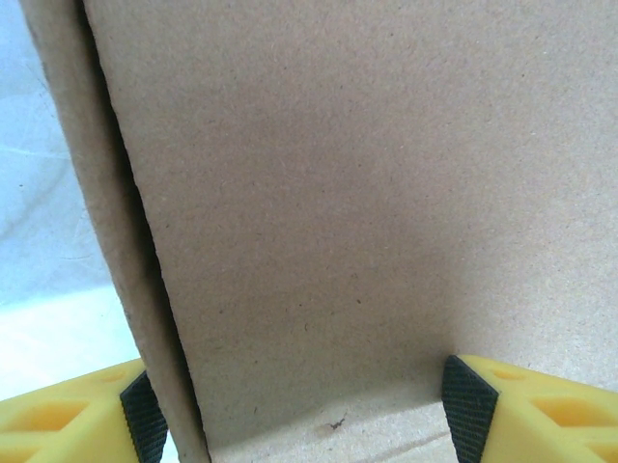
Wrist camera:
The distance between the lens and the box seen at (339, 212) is 0.074 meters.
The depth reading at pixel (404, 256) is 0.080 meters.
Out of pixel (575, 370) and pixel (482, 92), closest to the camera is pixel (482, 92).
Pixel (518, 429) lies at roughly 0.062 meters from the camera.
